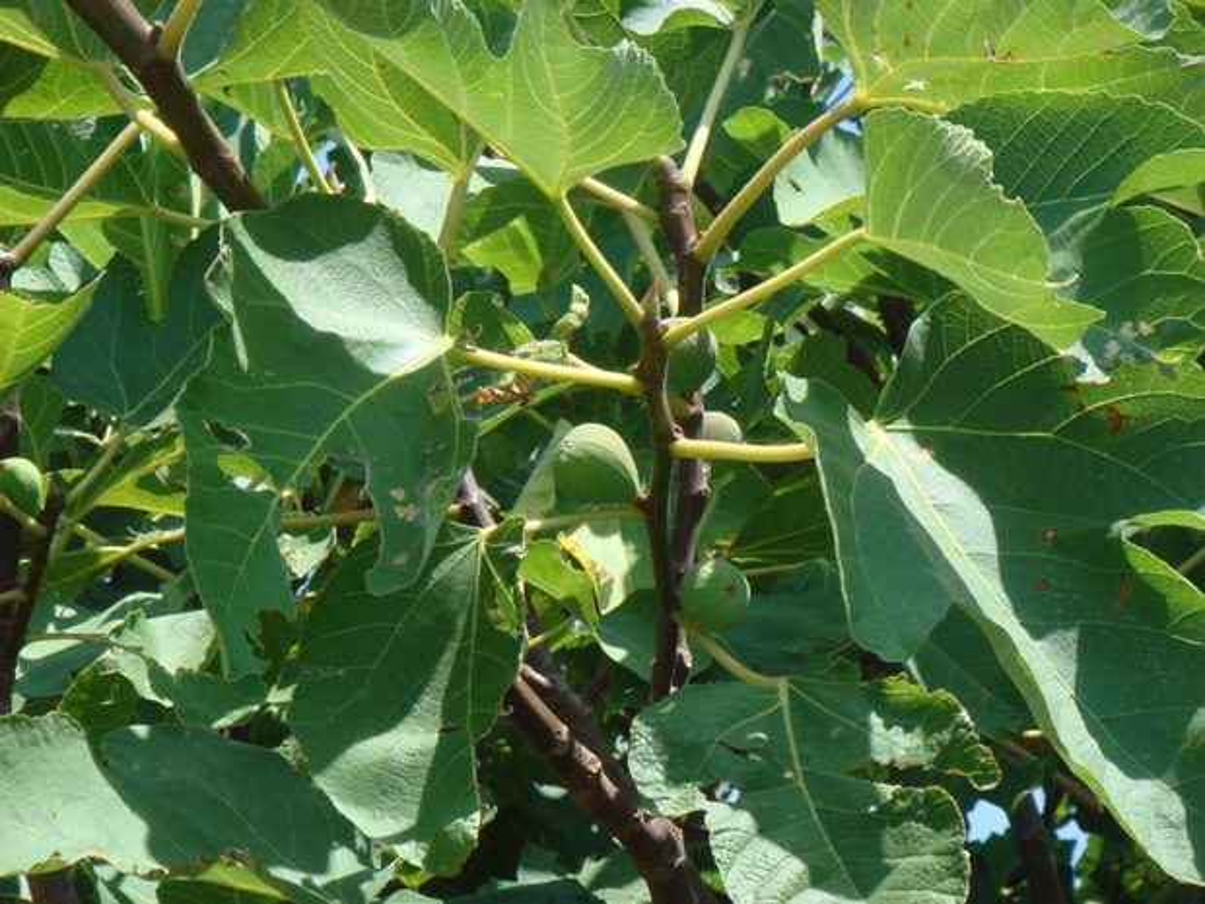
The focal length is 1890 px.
the brown branch at column 690, row 426 width estimate (inches)	0.7
the large lobed leaf at column 321, row 393 long side (inches)	7.4
estimated depth of the unripe fig at column 595, row 467 (inches)	32.1
the tree stem at column 764, row 288 length (inches)	3.6
